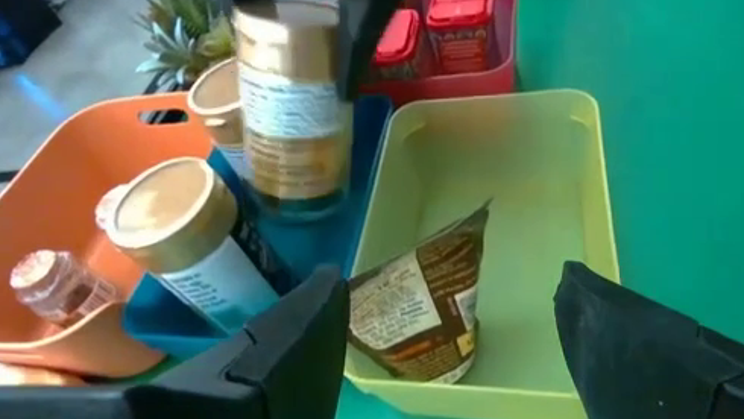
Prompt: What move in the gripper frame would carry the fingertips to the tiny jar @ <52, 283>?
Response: Measured from the fingertips in gripper coordinates, the tiny jar @ <52, 283> lies 25 centimeters to the left, 10 centimeters down and 19 centimeters forward.

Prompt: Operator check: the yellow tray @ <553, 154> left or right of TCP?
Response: Pretty sure it's right.

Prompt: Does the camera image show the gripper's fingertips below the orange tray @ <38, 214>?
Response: Yep.

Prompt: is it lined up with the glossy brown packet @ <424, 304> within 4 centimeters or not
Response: Nope.

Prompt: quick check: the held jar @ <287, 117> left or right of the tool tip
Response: Left, no doubt.

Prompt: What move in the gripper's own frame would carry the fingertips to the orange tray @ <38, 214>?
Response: It's 29 centimeters to the left, 8 centimeters down and 25 centimeters forward.

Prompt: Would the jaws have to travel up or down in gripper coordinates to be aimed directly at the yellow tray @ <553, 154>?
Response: It's down in the gripper's frame.

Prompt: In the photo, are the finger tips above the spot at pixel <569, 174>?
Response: Nope.

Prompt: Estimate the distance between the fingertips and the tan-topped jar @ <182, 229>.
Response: Approximately 18 centimeters.

